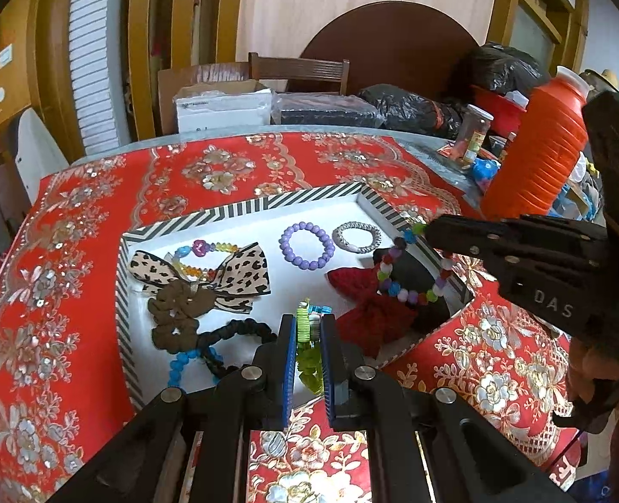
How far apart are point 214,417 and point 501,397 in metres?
0.295

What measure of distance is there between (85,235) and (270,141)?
15.51 inches

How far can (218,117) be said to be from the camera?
1.950 feet

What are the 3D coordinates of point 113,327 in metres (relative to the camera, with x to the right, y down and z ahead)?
(-0.198, 0.076, 0.203)

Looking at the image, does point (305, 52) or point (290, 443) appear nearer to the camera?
point (290, 443)

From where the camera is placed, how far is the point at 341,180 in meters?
0.438

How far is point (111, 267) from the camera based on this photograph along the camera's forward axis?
0.251 metres

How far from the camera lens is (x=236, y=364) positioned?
7.96 inches

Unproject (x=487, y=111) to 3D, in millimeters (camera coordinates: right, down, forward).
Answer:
(793, -629, 847)

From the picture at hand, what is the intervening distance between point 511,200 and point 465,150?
0.260 metres

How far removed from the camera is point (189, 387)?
0.587ft

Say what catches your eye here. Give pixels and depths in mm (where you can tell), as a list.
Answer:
- tray (266, 205): 316 mm
- green bracelet (307, 352)
- multicolour bead bracelet (412, 273)

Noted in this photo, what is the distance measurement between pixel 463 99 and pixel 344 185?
1223 mm

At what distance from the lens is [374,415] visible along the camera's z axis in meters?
0.061

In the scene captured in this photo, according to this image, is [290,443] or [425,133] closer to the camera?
[290,443]

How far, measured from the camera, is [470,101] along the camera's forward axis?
976 millimetres

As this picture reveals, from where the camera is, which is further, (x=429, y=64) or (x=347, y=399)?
(x=429, y=64)

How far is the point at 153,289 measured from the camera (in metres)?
0.225
